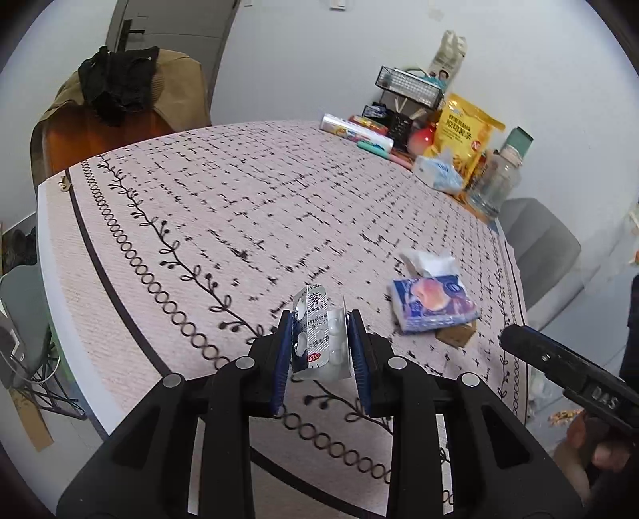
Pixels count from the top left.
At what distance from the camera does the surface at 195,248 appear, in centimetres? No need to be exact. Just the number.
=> 20
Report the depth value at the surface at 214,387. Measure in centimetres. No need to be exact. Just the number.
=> 6
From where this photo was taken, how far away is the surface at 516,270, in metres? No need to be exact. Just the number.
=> 0.43
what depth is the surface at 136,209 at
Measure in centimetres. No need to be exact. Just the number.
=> 20
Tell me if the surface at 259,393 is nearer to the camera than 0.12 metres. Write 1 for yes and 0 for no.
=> 1
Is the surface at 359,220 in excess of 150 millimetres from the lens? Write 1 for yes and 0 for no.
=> 1
